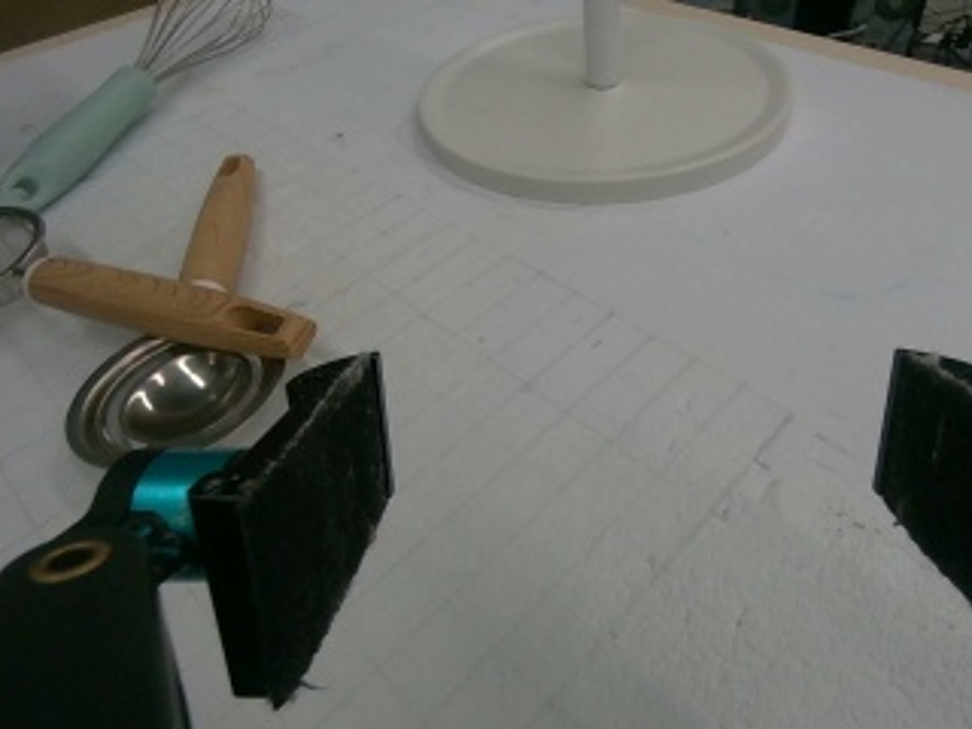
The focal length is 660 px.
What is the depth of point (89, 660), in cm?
4.7
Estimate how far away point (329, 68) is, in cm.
44.0
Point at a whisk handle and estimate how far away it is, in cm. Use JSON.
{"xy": [65, 150], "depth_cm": 34.5}
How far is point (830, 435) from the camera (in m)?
0.21
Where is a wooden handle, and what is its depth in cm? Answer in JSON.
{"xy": [192, 314], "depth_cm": 23.0}
